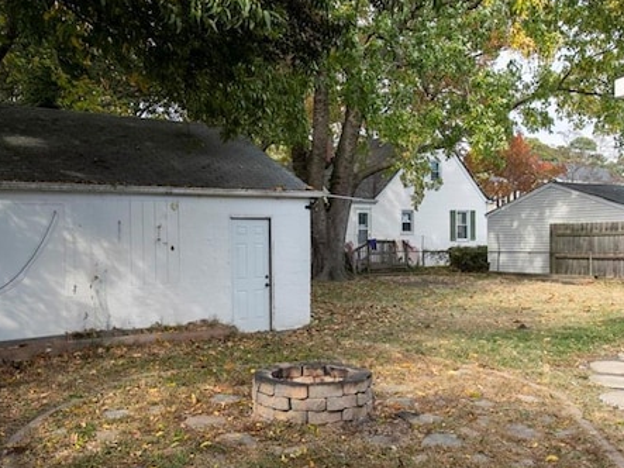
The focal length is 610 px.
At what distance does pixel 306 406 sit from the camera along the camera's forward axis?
5.16 metres

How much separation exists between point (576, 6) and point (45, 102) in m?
13.3

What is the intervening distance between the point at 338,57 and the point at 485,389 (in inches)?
291

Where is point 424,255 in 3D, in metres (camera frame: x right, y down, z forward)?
(5.46, 1.08, 30.39)

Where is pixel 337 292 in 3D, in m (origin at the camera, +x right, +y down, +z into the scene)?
(0.68, 1.61, 16.83)

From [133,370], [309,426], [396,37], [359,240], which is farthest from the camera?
[359,240]

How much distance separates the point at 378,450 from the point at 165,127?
9538 mm

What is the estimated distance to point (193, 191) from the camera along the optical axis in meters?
10.1

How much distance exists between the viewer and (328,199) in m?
20.0

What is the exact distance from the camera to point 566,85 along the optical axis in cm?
1880

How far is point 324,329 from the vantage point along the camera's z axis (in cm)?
1123

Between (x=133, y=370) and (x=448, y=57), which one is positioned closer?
(x=133, y=370)

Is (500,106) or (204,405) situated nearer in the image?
(204,405)

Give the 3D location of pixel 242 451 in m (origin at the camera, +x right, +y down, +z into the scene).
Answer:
(-0.52, 1.65, 4.57)

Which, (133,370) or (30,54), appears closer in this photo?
(133,370)

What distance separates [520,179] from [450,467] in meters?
40.8

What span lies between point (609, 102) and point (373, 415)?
1563 centimetres

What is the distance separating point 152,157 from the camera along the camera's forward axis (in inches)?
431

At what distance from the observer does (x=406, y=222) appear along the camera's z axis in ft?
103

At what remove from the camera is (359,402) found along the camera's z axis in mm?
5323

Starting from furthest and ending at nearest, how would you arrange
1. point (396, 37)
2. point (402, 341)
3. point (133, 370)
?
point (396, 37) > point (402, 341) > point (133, 370)

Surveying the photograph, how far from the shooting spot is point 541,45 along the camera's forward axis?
47.7ft

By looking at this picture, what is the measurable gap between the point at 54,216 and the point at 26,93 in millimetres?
6825
